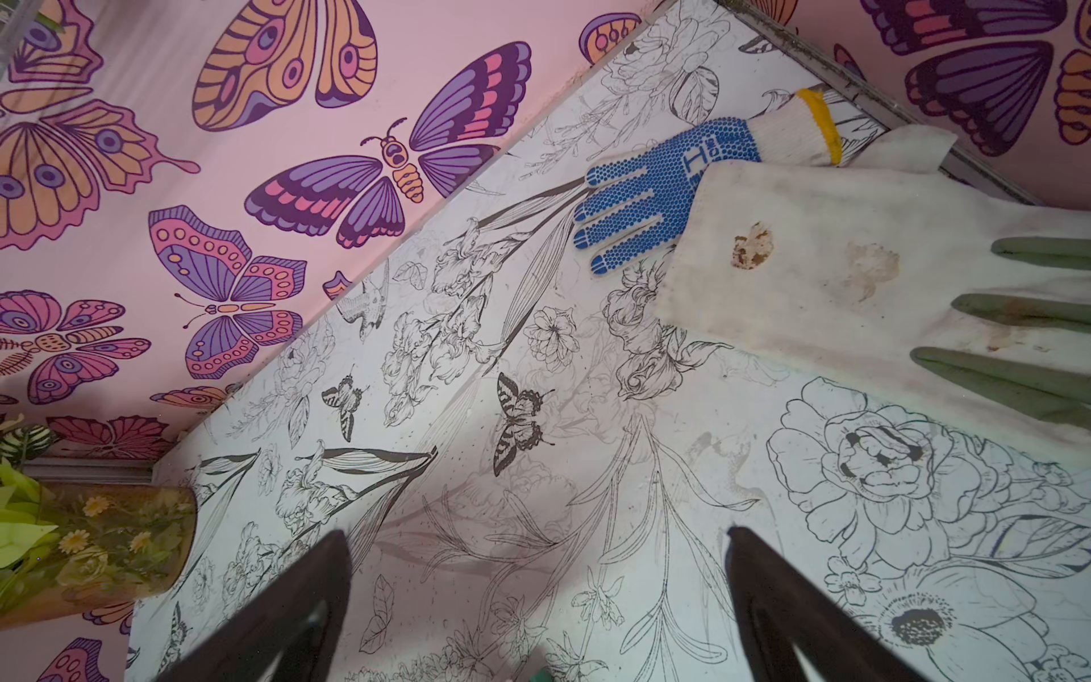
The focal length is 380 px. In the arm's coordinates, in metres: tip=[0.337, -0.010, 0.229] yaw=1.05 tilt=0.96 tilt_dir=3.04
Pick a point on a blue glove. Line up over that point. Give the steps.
Blue glove: pixel (634, 214)
Spot straight below the gripper: (696, 518)
Error right in the image ≈ -0.018 m
Error up in the image ≈ 0.238 m
Image right, in the arm's axes = (cos(yaw), sin(yaw)) = (cos(1.05), sin(1.05)) = (0.498, 0.867)
Image up, in the arm's axes = (-sin(yaw), cos(yaw)) = (-0.867, 0.498)
Move = error right * image right + error up * image up = -0.018 * (0.498, 0.867) + 0.238 * (-0.867, 0.498) = (-0.215, 0.103) m
New position = tip + move = (0.337, -0.010) + (-0.215, 0.103) = (0.122, 0.093) m
Length of the move = sqrt((-0.215)^2 + 0.103^2) = 0.238 m
Lined up to begin with (within 0.02 m)? 0.238 >= 0.02, so no
